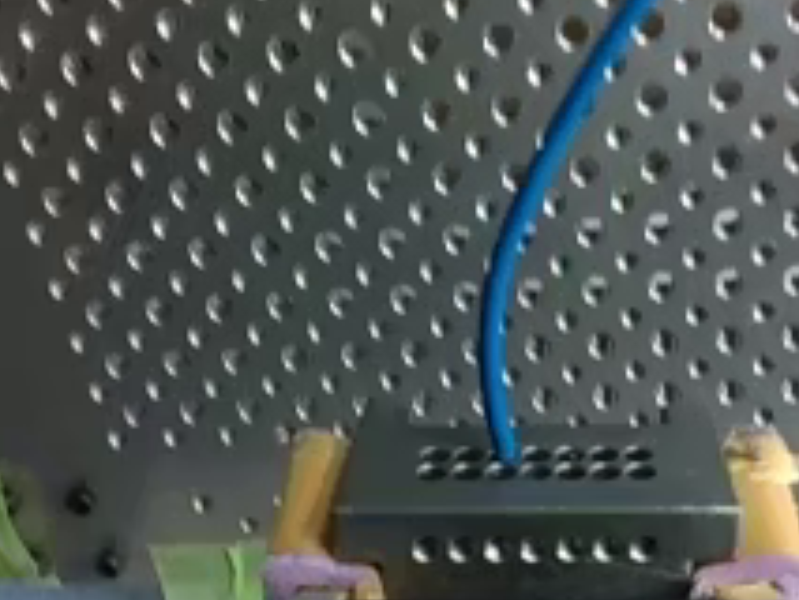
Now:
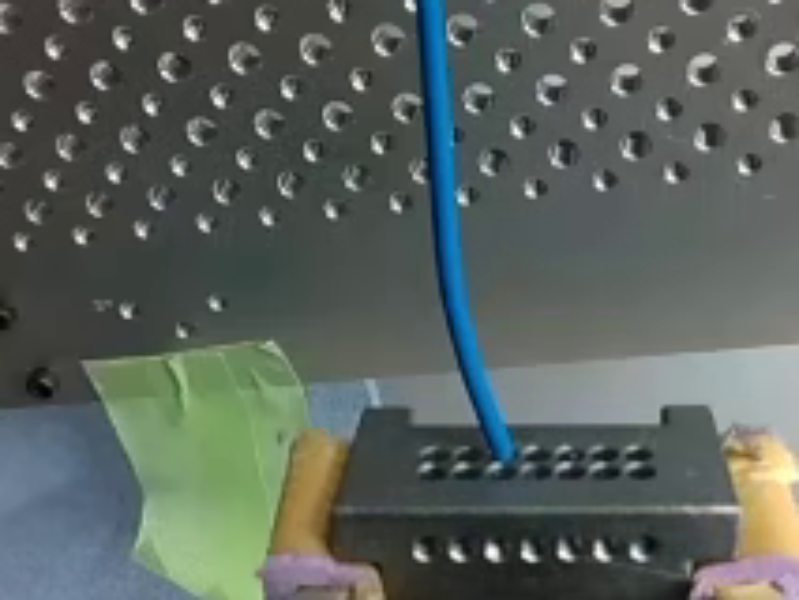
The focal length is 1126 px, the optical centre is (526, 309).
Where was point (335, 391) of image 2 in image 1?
hidden
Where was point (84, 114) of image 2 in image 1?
[192, 336]
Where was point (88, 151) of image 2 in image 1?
[190, 367]
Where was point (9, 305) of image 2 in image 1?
[91, 491]
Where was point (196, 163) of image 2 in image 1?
[285, 382]
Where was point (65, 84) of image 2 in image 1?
[181, 311]
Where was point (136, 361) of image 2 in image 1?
[199, 548]
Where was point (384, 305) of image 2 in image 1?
hidden
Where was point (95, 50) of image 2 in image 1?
[213, 286]
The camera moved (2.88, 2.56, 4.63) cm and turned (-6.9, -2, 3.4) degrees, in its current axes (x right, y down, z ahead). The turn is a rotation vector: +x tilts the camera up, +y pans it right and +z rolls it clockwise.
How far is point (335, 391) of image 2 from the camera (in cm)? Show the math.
In image 1: hidden, so can't triangulate
Depth ≈ 38.4 cm
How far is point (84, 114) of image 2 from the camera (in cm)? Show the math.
In image 1: (192, 336)
Lens distortion: small
With the camera's turn undone = (192, 336) rotated by (6.9, 2, -3.4) degrees = (231, 219)
Parallax in x = 231 − 84 = 147 px
Pixels from centre = 231 − 526 = -295 px
Depth = (focal length × move right − pixels from centre × move ahead) ÷ parallax = (1126 × 2.88 − (-295) × 4.63) ÷ 147 = (3242.88 − (-1365.85)) ÷ 147 = 4608.73 ÷ 147 = 31.4 cm
